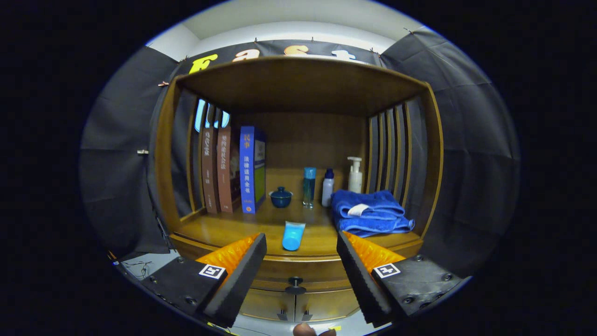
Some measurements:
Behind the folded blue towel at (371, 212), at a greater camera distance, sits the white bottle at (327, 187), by 191 mm.
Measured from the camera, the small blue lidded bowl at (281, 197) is 446 mm away.
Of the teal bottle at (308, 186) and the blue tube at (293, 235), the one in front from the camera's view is the blue tube.
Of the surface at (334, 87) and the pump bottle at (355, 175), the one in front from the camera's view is the surface at (334, 87).
